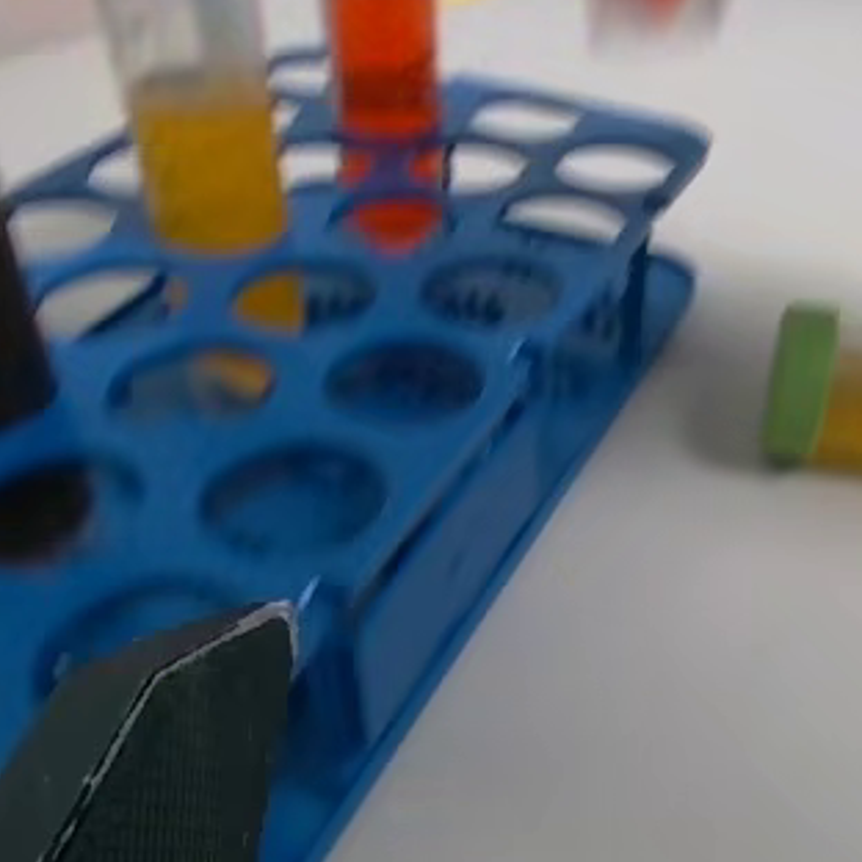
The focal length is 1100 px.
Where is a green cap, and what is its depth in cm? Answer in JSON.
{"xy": [805, 360], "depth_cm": 23.9}
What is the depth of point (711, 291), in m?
0.310
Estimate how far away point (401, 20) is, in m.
0.265
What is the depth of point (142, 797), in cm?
6.9
